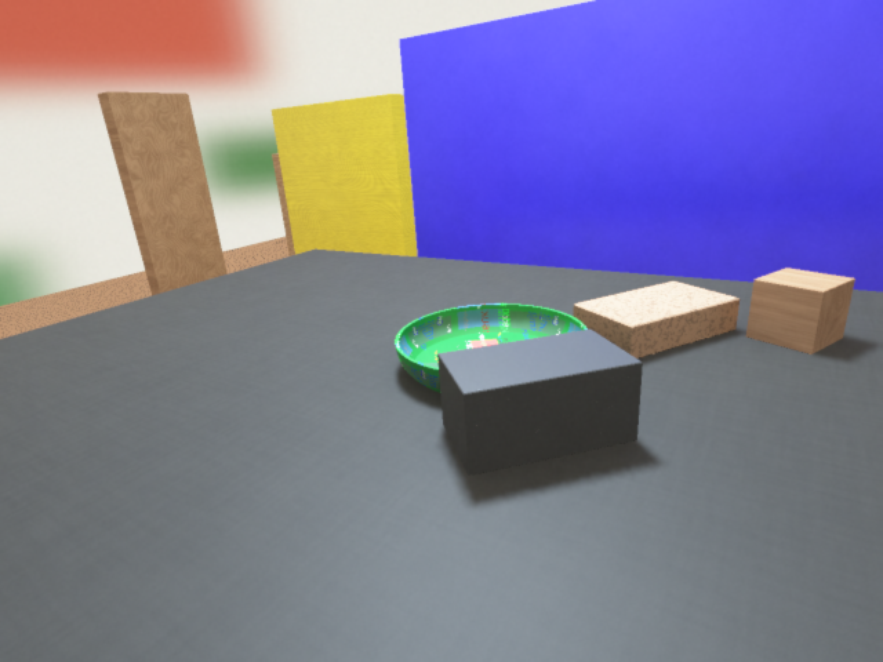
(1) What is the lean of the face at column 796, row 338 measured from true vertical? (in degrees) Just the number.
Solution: 0
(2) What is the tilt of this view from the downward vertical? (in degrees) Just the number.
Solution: 70
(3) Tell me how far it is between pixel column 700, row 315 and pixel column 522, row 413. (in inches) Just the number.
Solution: 7
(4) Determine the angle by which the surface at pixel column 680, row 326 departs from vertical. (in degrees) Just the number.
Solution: 0
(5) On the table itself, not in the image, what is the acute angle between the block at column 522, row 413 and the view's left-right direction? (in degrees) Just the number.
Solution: 14
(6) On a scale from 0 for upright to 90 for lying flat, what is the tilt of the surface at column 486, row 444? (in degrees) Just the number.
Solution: 0
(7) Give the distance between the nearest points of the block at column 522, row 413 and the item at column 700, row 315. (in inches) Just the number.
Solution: 2
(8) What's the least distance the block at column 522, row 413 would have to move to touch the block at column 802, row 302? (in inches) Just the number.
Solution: 6
